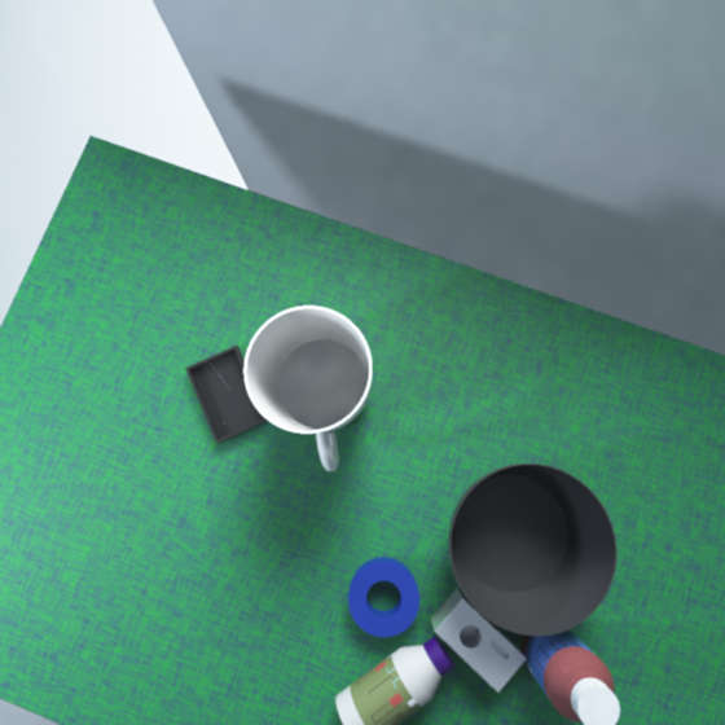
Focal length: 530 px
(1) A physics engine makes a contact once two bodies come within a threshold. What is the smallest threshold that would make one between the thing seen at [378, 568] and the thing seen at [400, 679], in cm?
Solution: 1
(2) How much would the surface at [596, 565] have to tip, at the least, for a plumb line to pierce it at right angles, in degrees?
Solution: 80
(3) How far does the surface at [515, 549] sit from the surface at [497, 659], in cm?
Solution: 9
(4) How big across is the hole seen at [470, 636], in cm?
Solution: 2
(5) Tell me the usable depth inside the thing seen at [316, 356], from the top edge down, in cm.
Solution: 12
